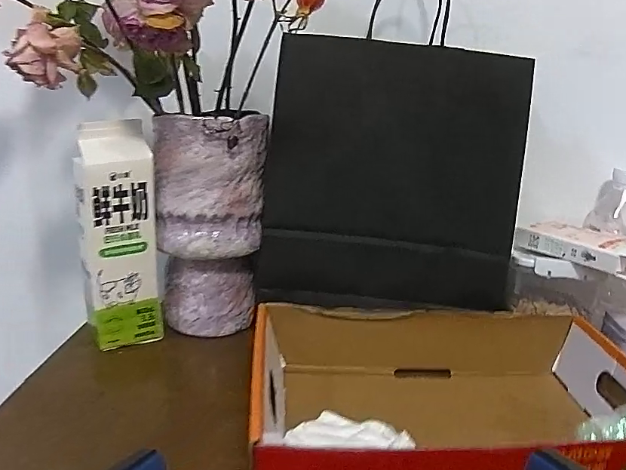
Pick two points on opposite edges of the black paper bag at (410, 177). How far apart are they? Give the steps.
True span ≈ 25.0 cm
Edge pixels: (267, 159), (518, 192)
Span in the image = √((518 - 267)² + (192 - 159)²) = 253 px
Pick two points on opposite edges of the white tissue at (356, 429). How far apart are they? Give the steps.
True span ≈ 8.4 cm
Edge pixels: (291, 428), (398, 430)
Span in the image = √((398 - 291)² + (430 - 428)²) = 107 px
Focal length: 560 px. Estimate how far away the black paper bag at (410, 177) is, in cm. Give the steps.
Distance = focal length · true span / span in the image = 560 · 25.0 / 253 = 55.3 cm
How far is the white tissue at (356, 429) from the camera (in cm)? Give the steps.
Distance = focal length · true span / span in the image = 560 · 8.4 / 107 = 44.0 cm
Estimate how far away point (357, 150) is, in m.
0.532
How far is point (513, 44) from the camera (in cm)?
57.6
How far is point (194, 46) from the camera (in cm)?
45.3
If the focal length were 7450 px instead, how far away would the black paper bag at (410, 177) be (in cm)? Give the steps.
Distance = focal length · true span / span in the image = 7450 · 25.0 / 253 = 736.2 cm
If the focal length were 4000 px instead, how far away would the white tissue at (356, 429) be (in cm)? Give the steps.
Distance = focal length · true span / span in the image = 4000 · 8.4 / 107 = 314.0 cm
